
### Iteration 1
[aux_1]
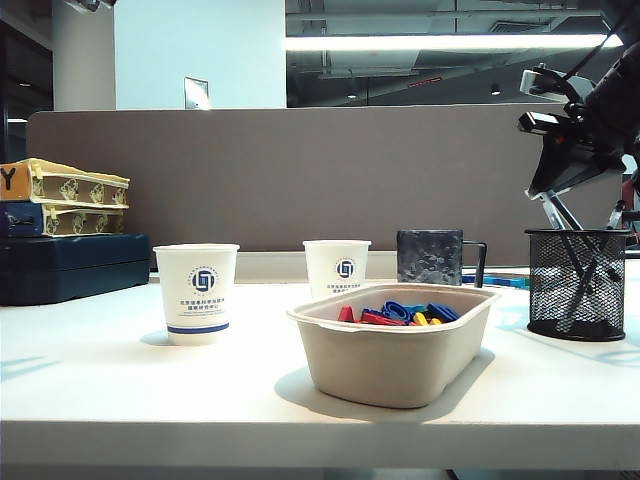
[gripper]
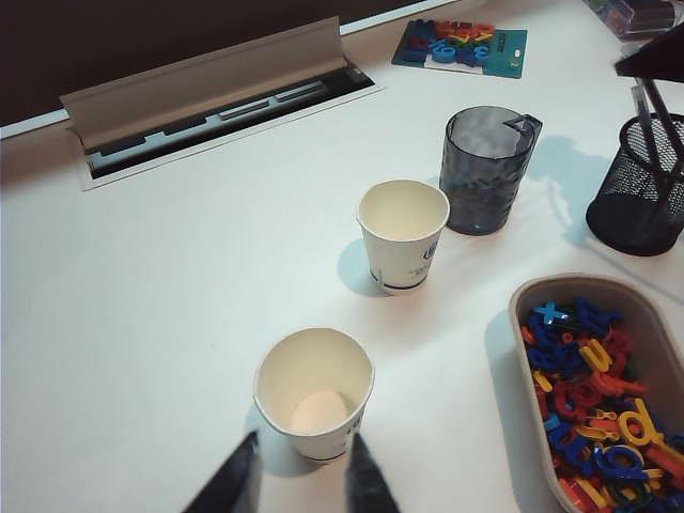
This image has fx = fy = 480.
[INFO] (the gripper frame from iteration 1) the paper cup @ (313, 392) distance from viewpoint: 37 cm
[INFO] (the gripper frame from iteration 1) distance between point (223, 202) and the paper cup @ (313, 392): 25 cm

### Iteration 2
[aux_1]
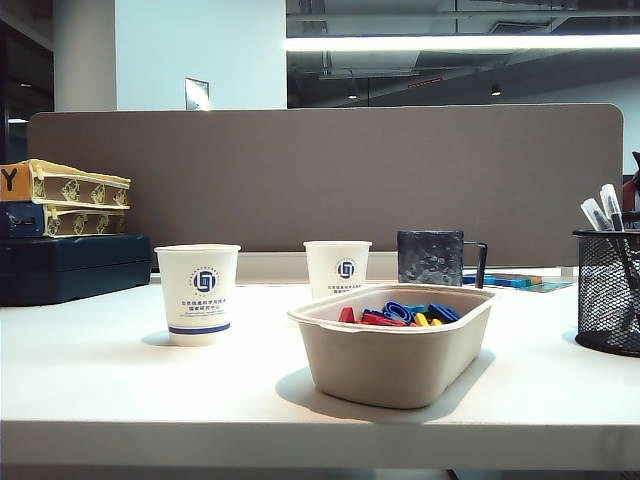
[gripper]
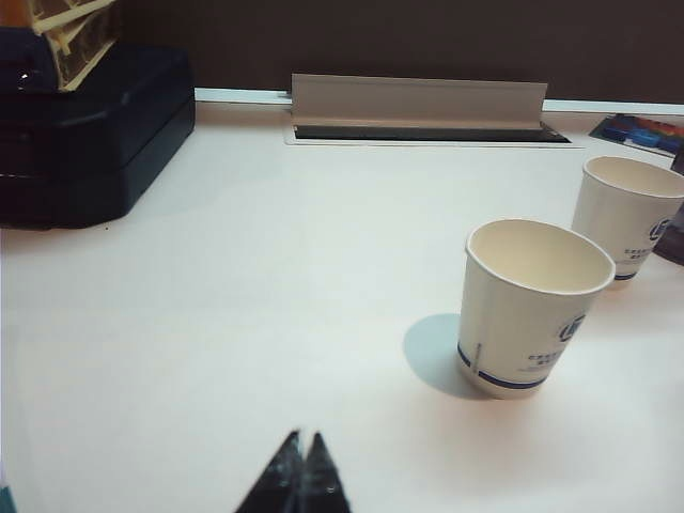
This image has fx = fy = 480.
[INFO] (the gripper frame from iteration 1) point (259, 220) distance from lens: 51 cm
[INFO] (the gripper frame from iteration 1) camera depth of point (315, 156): 57 cm
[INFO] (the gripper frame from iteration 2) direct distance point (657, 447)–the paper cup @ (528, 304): 12 cm
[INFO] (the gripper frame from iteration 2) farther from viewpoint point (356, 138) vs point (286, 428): point (356, 138)
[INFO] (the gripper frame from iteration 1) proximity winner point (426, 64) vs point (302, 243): point (302, 243)
